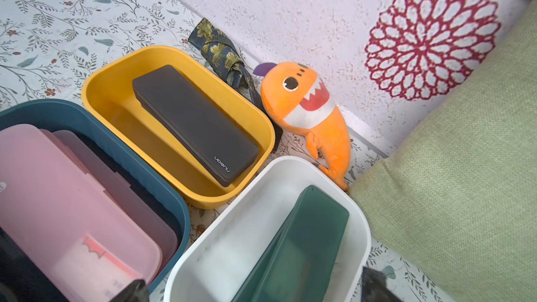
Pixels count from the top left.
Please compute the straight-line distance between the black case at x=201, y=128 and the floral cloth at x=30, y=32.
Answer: Around 35.8cm
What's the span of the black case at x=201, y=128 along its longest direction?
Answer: Around 19.9cm
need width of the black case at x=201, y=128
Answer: Around 7.4cm
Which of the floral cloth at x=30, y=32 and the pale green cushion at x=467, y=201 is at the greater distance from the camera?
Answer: The floral cloth
